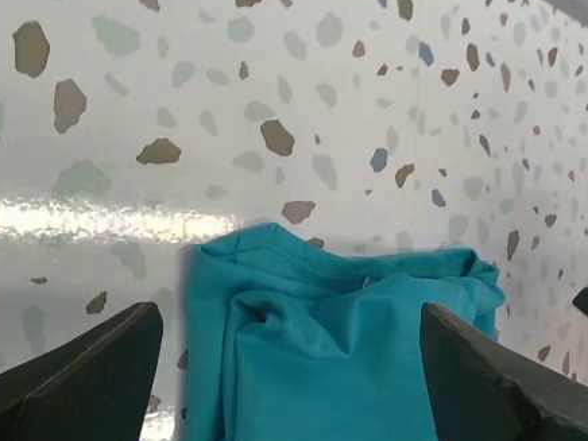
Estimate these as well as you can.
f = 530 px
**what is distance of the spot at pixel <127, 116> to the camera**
Roughly 0.219 m.

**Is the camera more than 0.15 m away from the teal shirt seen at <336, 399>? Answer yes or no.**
Yes.

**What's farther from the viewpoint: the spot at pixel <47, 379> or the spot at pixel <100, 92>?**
The spot at pixel <100, 92>.

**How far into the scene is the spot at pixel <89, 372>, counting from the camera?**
Roughly 0.100 m.

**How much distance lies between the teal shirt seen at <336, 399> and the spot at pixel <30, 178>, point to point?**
Roughly 0.159 m.

